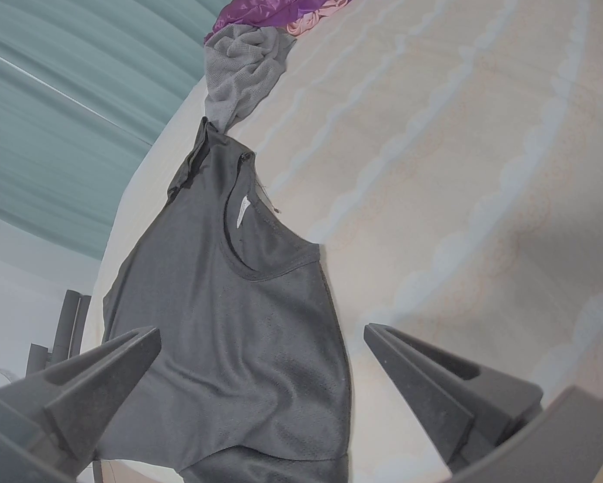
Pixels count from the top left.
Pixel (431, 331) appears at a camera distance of 10.8 cm.
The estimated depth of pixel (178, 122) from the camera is 75.2 cm.
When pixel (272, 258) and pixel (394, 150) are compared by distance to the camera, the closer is pixel (394, 150).
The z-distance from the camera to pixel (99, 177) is 136.1 cm.
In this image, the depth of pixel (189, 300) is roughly 23.8 cm.
